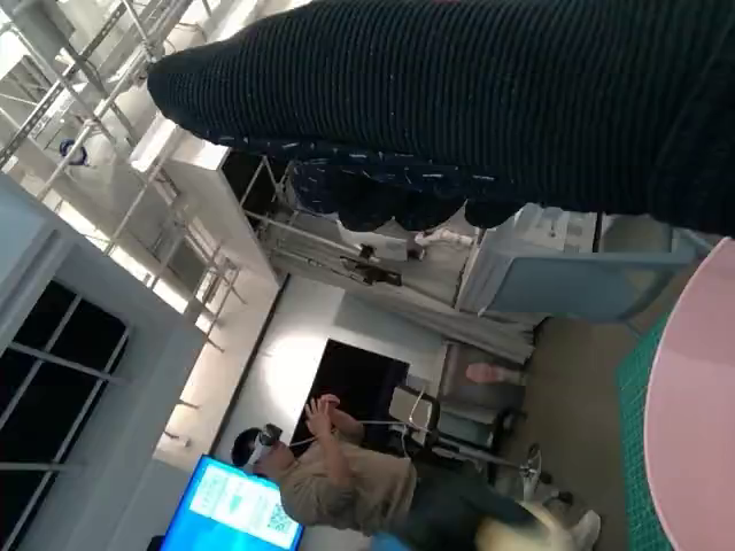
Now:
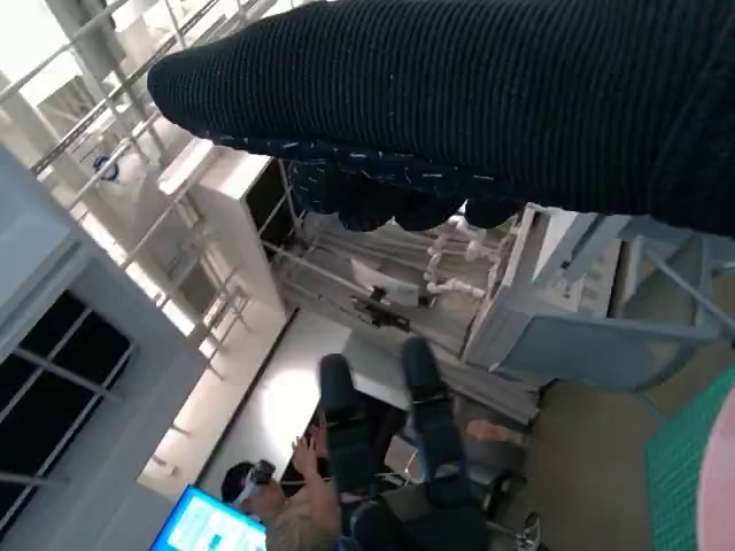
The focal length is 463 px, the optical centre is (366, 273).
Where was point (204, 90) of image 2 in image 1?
on the gripper
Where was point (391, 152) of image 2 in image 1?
on the gripper
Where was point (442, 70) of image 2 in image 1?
on the gripper
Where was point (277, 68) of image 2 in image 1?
on the gripper
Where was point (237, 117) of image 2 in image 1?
on the gripper
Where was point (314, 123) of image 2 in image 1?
on the gripper
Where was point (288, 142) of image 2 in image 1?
on the gripper
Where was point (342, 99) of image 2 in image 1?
on the gripper
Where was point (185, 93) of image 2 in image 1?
on the gripper
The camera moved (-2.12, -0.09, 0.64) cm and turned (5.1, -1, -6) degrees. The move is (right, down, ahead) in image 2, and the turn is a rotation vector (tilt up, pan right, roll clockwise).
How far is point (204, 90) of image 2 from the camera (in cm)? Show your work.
Match in image 1: it moves with the camera, so can't triangulate
Estimated depth ≈ 8.0 cm
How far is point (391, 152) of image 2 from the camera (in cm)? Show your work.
Match in image 1: it moves with the camera, so can't triangulate
Estimated depth ≈ 7.3 cm
